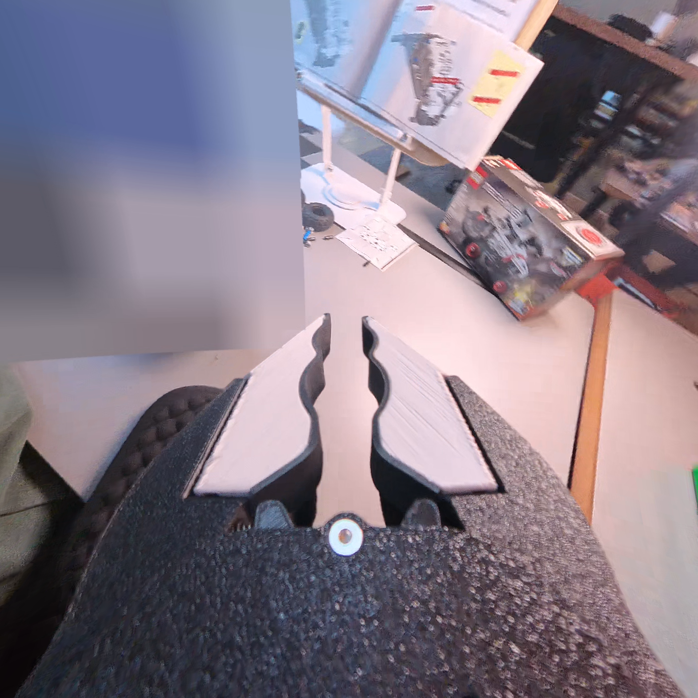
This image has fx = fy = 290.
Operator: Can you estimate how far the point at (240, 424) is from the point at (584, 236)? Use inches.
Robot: Somewhere around 21.7 in.
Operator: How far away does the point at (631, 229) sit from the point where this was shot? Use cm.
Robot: Maybe 51.5 cm.
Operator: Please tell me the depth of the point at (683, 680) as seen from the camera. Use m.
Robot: 0.244 m from the camera.
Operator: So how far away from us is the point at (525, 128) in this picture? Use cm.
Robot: Roughly 173.3 cm from the viewpoint.
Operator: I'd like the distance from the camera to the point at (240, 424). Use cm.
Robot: Somewhere near 7.8 cm.
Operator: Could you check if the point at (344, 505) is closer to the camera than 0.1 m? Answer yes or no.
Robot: No.
